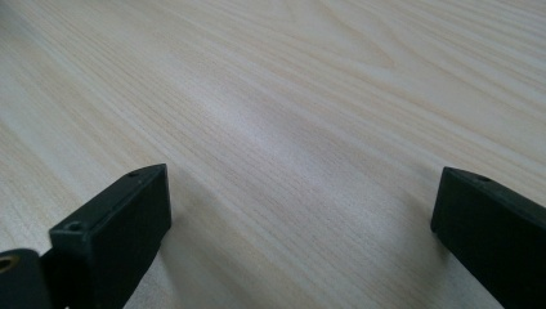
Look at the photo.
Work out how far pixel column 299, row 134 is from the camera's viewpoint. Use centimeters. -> ~12 centimeters
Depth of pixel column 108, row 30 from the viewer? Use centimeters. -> ~15 centimeters
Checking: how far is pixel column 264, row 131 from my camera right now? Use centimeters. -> ~12 centimeters
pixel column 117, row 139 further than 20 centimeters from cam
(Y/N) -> N
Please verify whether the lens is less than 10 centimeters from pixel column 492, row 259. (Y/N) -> Y
